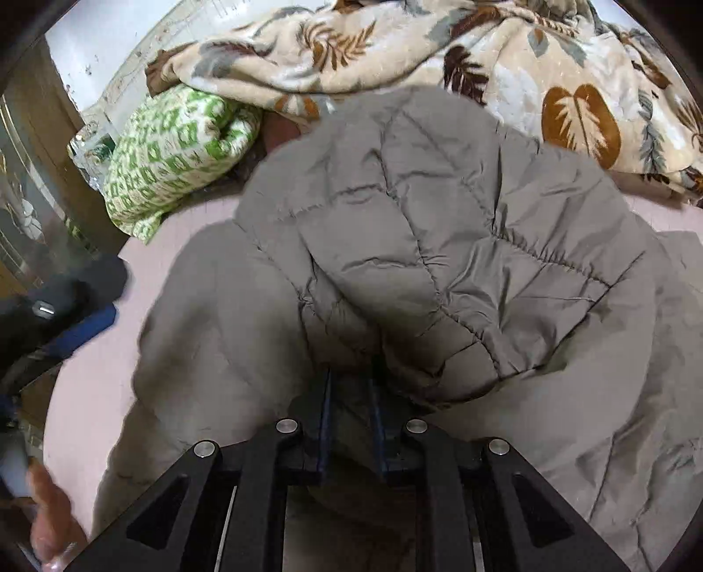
Is the spot at (436, 366) farther from the camera than the spot at (313, 463)? yes
Which is the more faraway one, the spot at (390, 216) or the spot at (159, 153)? Answer in a sentence. I think the spot at (159, 153).
Camera-to-spot at (440, 212) range? Answer in a sentence. It's 12.2 cm away.
